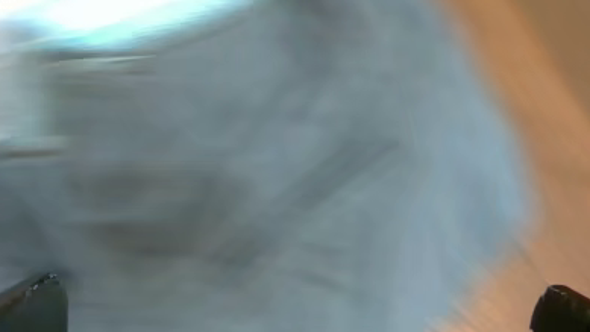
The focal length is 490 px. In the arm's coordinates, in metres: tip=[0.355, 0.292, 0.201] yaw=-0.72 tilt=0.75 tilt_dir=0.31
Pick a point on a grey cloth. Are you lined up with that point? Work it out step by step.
Grey cloth: at (273, 208)
Going straight down, the gripper lands at: (141, 241)
Offset right in the picture ≈ 0.081 m
Offset up in the picture ≈ 0.021 m
Picture right, in the arm's axes = (cos(yaw), sin(yaw)) = (cos(-0.72), sin(-0.72)) = (0.752, -0.659)
Picture up, in the arm's axes = (-sin(yaw), cos(yaw)) = (0.659, 0.752)
Move = offset right × picture right + offset up × picture up = 0.081 × (0.752, -0.659) + 0.021 × (0.659, 0.752) = (0.075, -0.038) m
Goal = tip + move = (0.355, 0.292) + (0.075, -0.038) = (0.430, 0.254) m
Distance to move = √(0.075² + (-0.038)²) = 0.084 m
Lined up (within 0.02 m)? 0.084 ≥ 0.02, so no
